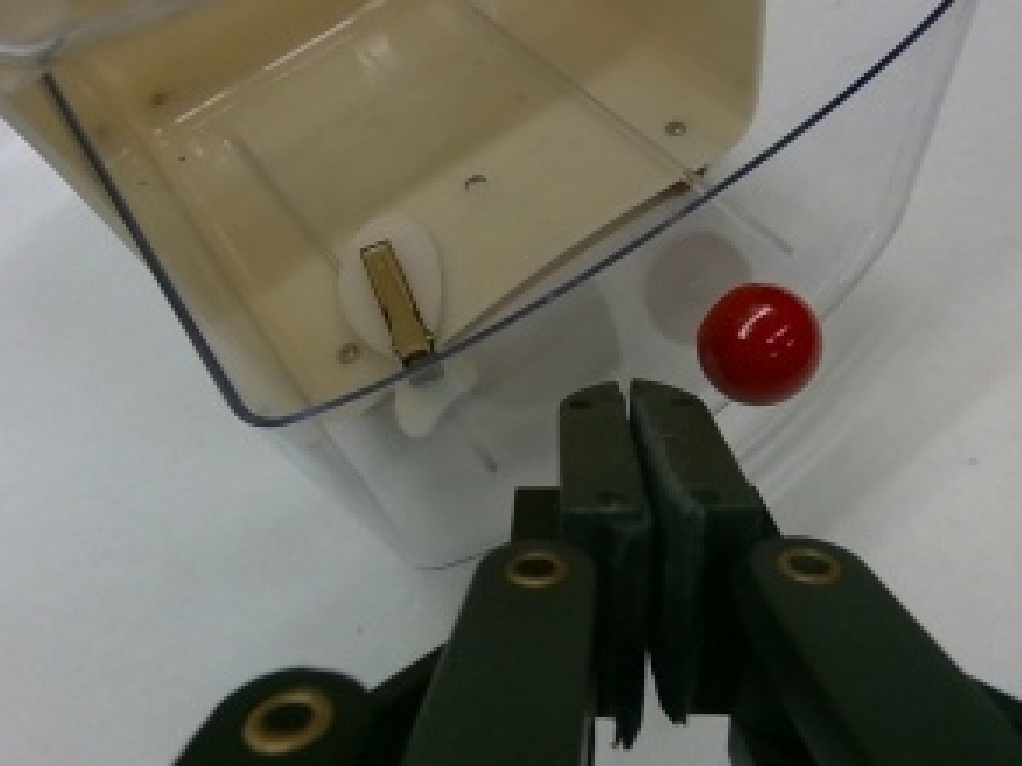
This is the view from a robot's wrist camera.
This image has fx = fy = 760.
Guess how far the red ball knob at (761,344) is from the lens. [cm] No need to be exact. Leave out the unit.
9
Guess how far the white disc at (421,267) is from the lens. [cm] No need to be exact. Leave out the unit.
18
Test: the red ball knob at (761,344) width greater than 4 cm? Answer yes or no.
No.
